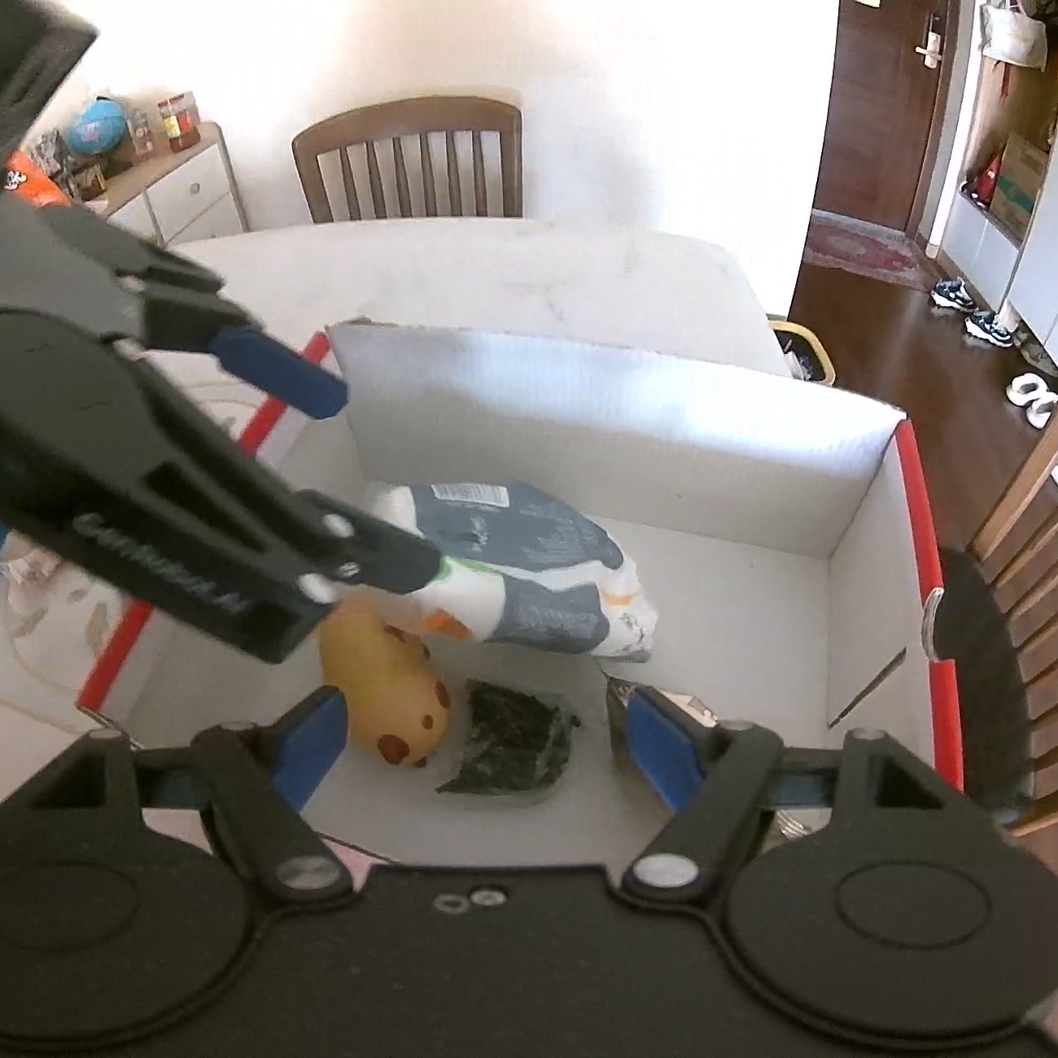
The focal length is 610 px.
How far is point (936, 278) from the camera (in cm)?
189.3
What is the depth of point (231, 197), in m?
1.136
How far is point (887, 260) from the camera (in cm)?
196.0
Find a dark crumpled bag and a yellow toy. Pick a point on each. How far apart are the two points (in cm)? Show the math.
Dark crumpled bag: pixel (516, 745), depth ≈ 23.1 cm
Yellow toy: pixel (394, 688), depth ≈ 22.6 cm
Difference in the image plane ≈ 5.3 cm
Depth difference = 23.1 - 22.6 = 0.5 cm
Distance = √(difference in the image plane² + depth difference²) = √(5.3² + 0.5²) = 5.3 cm
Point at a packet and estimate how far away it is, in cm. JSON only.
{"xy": [528, 562], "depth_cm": 23.6}
